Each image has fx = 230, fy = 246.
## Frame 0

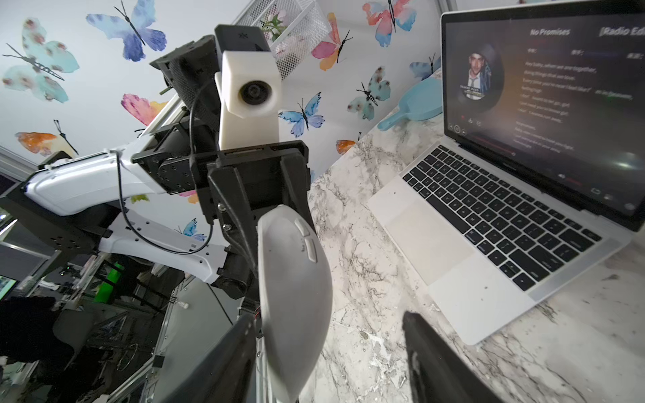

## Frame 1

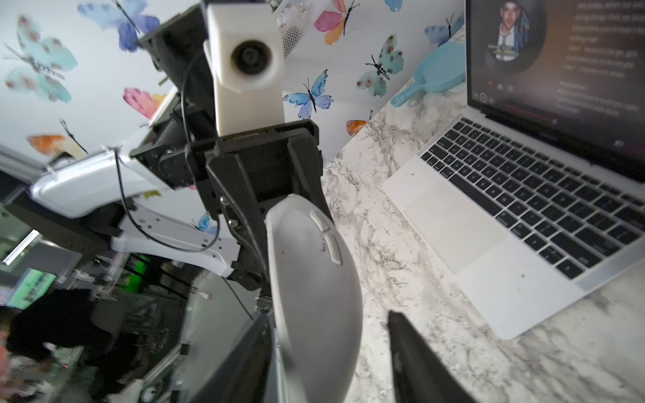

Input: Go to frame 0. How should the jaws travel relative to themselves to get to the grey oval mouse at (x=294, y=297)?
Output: Left: 1.5 cm; up: 0.2 cm; forward: 1.4 cm.
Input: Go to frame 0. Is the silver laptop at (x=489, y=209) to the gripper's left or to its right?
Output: Right.
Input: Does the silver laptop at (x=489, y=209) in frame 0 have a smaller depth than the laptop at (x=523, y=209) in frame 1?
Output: No.
